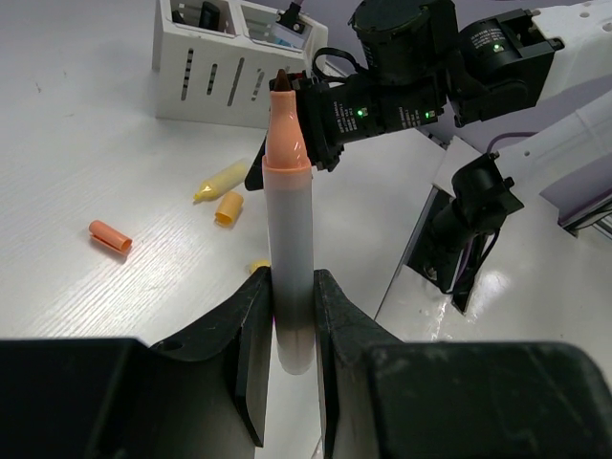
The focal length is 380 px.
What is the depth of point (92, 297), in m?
0.355
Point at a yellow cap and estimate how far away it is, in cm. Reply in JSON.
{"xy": [228, 210], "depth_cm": 44.9}
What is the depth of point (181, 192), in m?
0.457
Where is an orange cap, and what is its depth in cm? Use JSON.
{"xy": [105, 234], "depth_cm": 37.5}
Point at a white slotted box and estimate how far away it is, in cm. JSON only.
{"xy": [215, 74], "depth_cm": 47.1}
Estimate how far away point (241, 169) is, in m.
0.500
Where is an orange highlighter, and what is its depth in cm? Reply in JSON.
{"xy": [285, 163], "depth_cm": 10.6}
